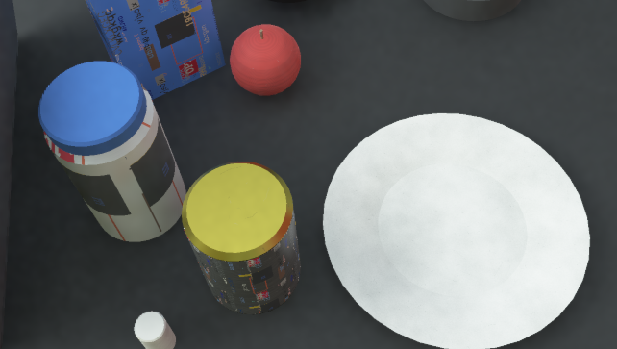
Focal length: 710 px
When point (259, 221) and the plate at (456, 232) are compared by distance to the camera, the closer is point (259, 221).
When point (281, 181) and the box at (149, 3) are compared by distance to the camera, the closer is point (281, 181).
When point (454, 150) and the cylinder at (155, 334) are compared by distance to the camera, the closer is the cylinder at (155, 334).
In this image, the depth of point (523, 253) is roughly 55 cm.
